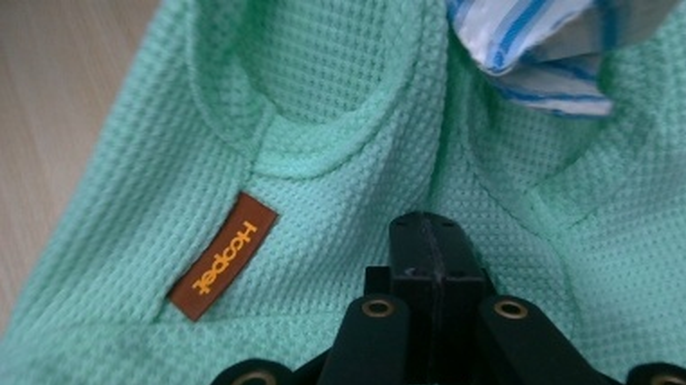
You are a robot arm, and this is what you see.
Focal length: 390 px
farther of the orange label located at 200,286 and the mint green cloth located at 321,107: the mint green cloth
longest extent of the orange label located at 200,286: 3.2 cm
